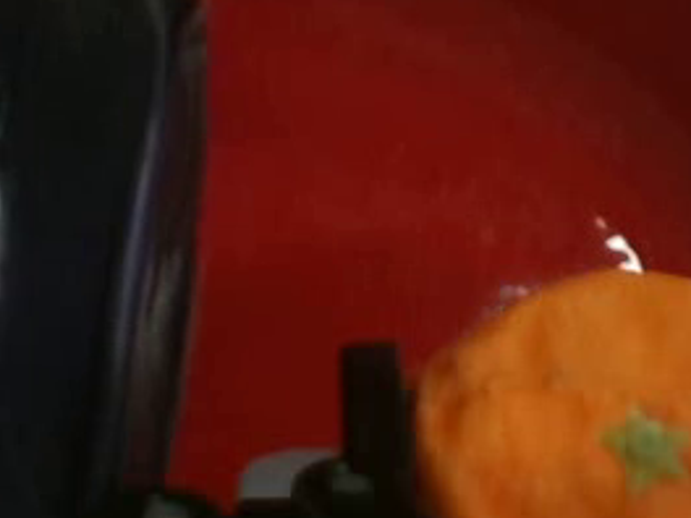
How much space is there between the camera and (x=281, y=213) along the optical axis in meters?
0.274

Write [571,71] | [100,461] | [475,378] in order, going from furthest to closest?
[571,71] → [100,461] → [475,378]

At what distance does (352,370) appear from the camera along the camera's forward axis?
16.3cm

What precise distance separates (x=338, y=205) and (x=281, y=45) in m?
0.032

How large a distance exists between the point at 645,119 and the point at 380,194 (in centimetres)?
4.8

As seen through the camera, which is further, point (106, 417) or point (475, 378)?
point (106, 417)

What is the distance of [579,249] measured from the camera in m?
0.273

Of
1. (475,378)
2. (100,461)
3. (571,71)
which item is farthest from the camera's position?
(571,71)

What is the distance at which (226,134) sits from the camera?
0.912 ft

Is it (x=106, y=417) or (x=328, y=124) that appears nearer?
(x=106, y=417)

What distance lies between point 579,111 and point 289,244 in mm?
57

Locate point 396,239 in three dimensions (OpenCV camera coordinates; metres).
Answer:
(0.009, -0.003, 0.273)

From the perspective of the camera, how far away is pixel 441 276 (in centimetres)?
27.1

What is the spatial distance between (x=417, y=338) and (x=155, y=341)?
49 mm

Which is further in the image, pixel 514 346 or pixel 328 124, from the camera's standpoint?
pixel 328 124

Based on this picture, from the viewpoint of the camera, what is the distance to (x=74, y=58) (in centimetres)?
24.8

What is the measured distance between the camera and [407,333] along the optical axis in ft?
0.878

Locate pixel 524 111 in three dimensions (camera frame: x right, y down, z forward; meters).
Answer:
(0.032, -0.026, 0.279)

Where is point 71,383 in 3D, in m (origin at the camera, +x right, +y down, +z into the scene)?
(-0.039, 0.018, 0.231)

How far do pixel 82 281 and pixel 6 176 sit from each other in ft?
0.068

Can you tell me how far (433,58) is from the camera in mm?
281

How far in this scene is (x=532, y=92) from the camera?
11.00 inches

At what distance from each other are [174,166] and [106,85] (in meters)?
0.017
